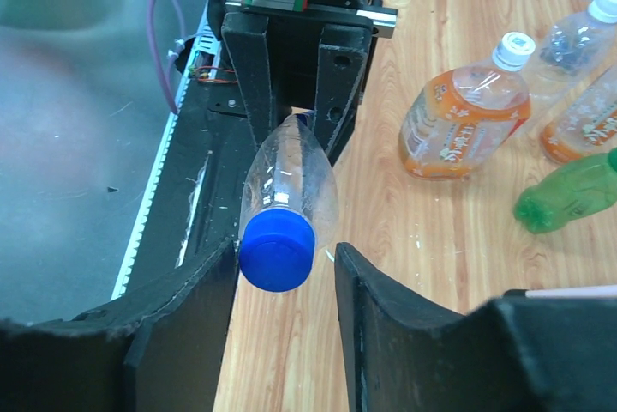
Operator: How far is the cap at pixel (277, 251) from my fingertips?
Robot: ~0.7 centimeters
